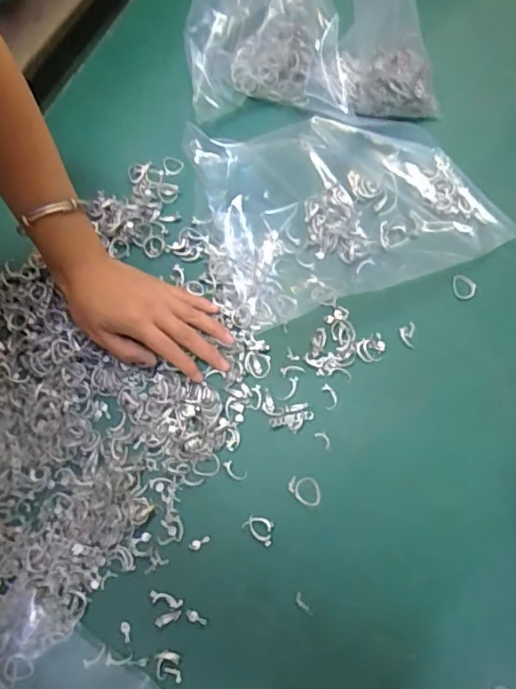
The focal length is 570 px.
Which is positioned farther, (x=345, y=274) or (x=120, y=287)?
(x=345, y=274)

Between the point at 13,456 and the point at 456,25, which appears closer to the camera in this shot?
the point at 13,456

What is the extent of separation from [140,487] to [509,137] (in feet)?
1.61

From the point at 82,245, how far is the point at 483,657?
1.495 ft

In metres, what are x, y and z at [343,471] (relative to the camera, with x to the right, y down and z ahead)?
(0.071, 0.107, 0.480)

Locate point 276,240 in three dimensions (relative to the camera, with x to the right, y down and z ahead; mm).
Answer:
(17, -100, 540)

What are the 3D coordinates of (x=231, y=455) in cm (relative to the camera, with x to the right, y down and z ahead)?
(-2.3, 9.5, 48.3)

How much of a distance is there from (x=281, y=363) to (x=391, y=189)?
8.03 inches

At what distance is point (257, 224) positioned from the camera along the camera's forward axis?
53.9 cm

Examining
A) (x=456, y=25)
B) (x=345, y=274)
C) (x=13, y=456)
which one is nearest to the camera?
(x=13, y=456)

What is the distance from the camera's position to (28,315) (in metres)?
0.52

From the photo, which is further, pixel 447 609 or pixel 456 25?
pixel 456 25

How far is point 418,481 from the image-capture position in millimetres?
476

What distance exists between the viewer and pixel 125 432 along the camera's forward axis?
488 millimetres

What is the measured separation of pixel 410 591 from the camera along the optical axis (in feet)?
1.49

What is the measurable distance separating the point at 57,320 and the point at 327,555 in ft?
1.02

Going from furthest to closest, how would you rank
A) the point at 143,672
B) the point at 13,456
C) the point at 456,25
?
the point at 456,25 > the point at 13,456 > the point at 143,672

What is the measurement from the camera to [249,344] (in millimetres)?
511

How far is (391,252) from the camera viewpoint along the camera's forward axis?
0.53 metres

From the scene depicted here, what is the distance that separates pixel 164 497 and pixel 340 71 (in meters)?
0.45

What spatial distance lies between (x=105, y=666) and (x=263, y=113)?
1.723ft

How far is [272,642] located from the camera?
17.51 inches

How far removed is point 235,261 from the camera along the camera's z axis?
20.97 inches
